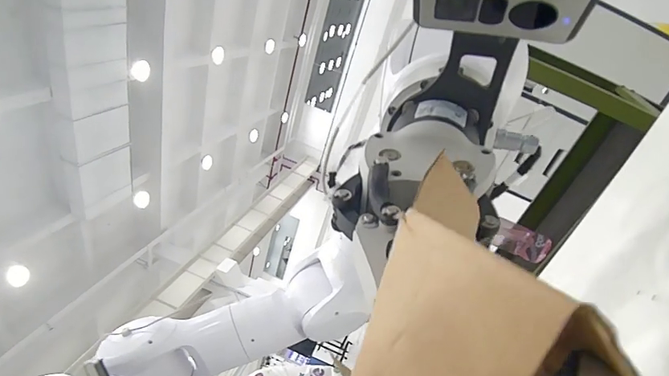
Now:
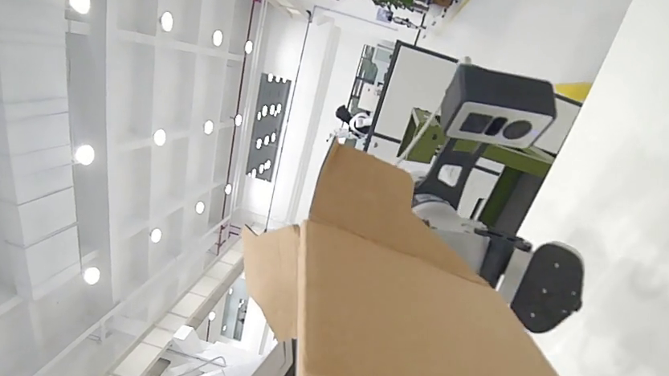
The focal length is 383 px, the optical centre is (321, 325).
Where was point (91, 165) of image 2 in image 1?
[147, 83]
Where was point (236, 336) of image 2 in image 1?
[278, 274]
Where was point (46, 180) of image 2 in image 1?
[101, 96]
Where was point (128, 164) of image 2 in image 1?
[184, 83]
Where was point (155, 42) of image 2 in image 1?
out of view
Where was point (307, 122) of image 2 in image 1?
[377, 46]
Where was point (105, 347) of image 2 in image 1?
[151, 272]
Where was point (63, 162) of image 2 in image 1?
[119, 78]
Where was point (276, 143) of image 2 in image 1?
[341, 69]
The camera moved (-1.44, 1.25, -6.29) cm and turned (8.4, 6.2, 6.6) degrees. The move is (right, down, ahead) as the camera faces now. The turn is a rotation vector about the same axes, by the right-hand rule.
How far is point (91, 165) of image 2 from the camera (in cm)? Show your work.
Match in image 1: (147, 83)
Lens distortion: small
Without the rotation = (147, 83) rotated by (-8.4, -6.2, -6.6) degrees = (86, 167)
Disparity in x = 86 - 91 = -5 px, too small to triangulate
Depth by eye ~ 443.5 cm
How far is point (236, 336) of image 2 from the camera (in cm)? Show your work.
Match in image 1: (278, 274)
Lens distortion: small
Without the rotation = (278, 274) rotated by (-8.4, -6.2, -6.6) degrees = (233, 338)
Disparity in x = 233 - 236 = -3 px, too small to triangulate
Depth by eye ~ 631.9 cm
